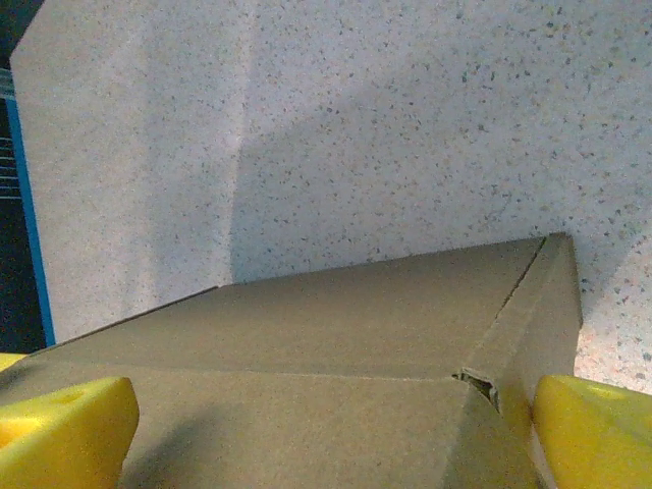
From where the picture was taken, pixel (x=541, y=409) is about 9.0 cm away.
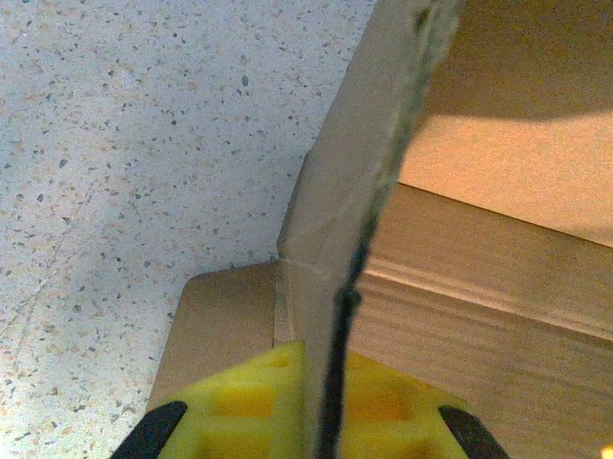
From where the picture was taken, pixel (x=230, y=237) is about 18.0 cm away.
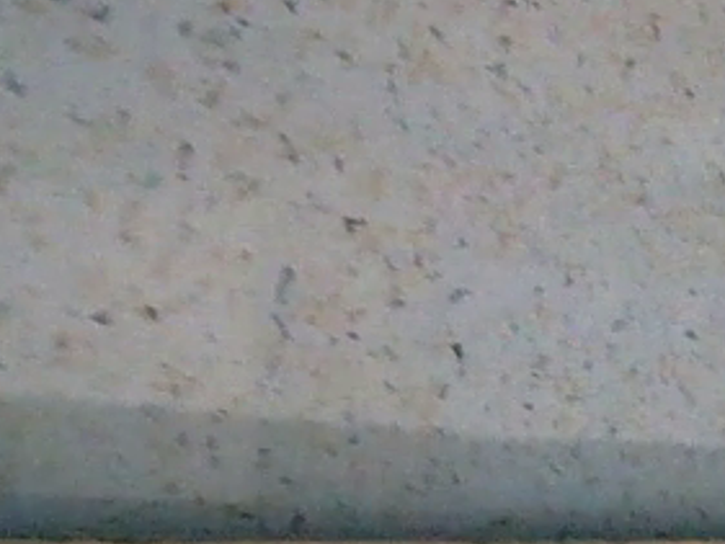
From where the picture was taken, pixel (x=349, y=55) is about 18.1 cm away.
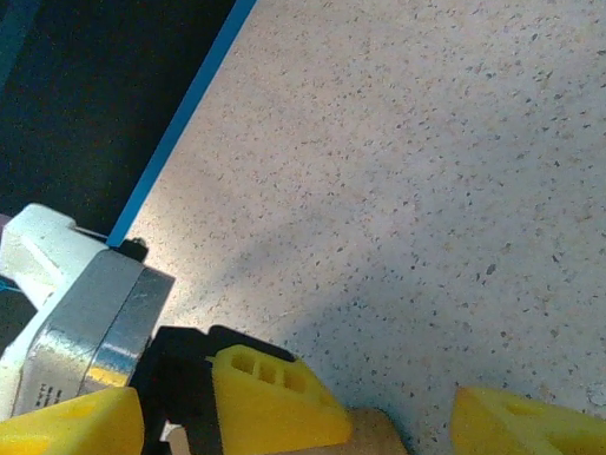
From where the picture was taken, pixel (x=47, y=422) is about 7.2 cm away.
